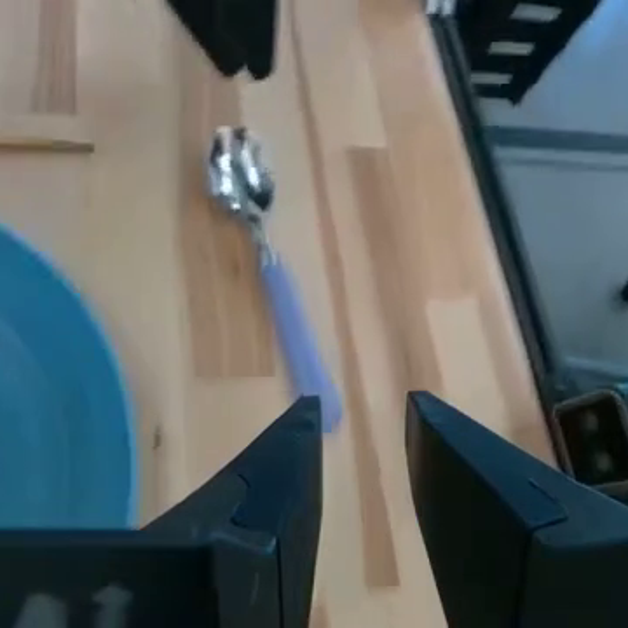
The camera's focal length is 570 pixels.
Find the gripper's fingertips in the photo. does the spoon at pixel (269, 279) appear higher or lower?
higher
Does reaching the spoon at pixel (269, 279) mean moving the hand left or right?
left
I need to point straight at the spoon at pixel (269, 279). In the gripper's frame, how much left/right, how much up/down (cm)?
left 3.0 and down 2.2
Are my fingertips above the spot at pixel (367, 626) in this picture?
yes
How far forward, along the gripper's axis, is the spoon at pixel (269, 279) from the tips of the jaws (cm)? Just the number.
17.8
